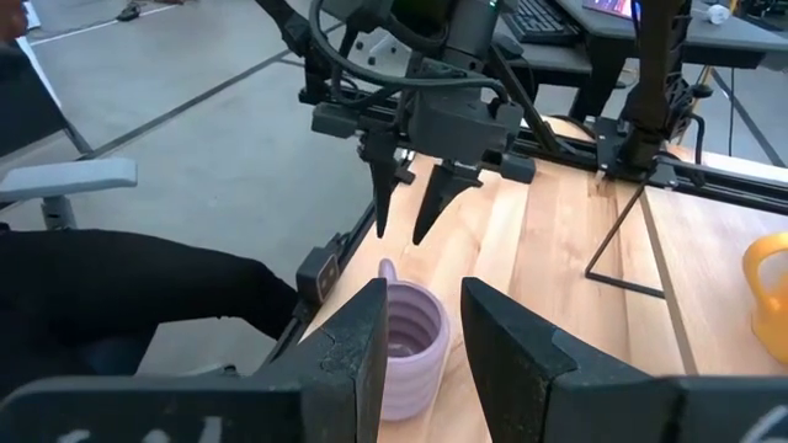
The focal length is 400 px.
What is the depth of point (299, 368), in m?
0.059
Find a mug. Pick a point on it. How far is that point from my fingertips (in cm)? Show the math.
Where the fingertips would meet: pixel (430, 291), depth ≈ 10.9 cm
Mug: pixel (416, 313), depth ≈ 35.3 cm
Forward = object depth - fingertip depth = 35.3 - 10.9 = 24.4 cm
Right of the fingertips ≈ 1.2 cm
Down from the fingertips ≈ 6.0 cm
Distance = sqrt(forward^2 + right^2 + down^2) = sqrt(24.4^2 + 1.2^2 + 6.0^2) = 25.2 cm
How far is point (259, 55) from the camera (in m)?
3.329
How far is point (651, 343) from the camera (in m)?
0.442
